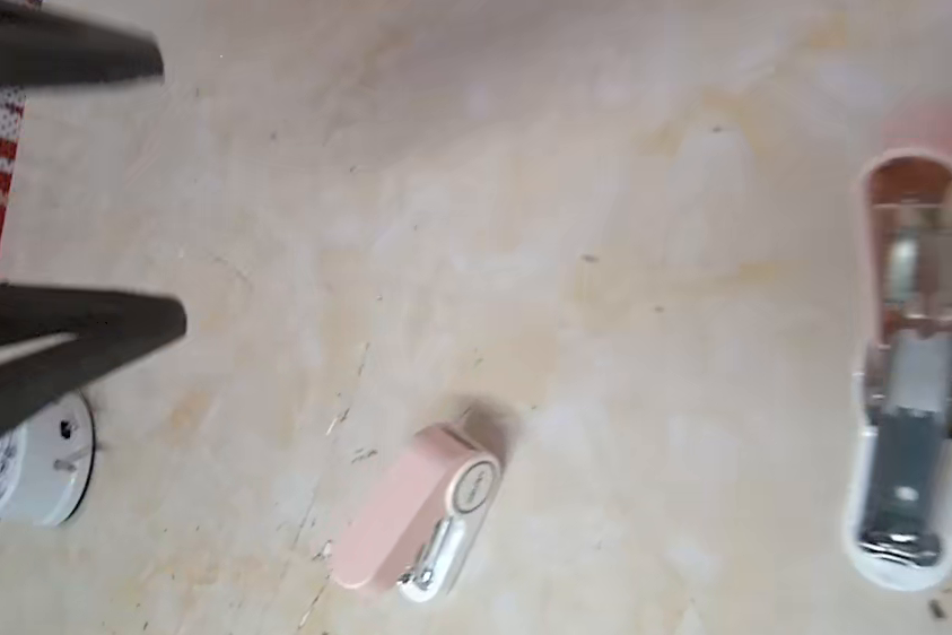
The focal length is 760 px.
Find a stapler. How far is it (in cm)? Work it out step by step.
Location: (409, 538)
Edges: (373, 591), (478, 445)
Size in pixels = √((478 − 373)² + (591 − 445)²) = 180 px
True size ≈ 6.1 cm
Depth = focal length × true size ÷ size in pixels = 760 × 6.1 ÷ 180 = 25.8 cm
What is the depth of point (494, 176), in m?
0.316
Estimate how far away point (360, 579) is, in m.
0.266
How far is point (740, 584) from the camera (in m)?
0.228
